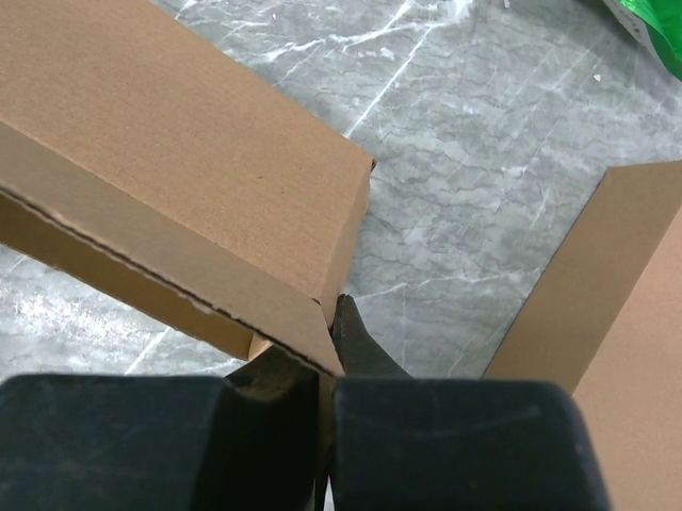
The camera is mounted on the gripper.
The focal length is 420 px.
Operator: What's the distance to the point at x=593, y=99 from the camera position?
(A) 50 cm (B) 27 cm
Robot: (B) 27 cm
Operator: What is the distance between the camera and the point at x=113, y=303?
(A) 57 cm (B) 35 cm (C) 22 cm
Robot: (C) 22 cm
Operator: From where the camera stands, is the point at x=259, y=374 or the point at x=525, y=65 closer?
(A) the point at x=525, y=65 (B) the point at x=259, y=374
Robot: (B) the point at x=259, y=374
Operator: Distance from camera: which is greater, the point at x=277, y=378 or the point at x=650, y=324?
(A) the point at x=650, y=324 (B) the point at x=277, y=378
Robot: (A) the point at x=650, y=324
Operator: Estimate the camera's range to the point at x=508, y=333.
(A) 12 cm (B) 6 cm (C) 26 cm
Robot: (C) 26 cm
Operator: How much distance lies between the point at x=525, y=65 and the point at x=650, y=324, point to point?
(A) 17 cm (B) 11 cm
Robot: (A) 17 cm
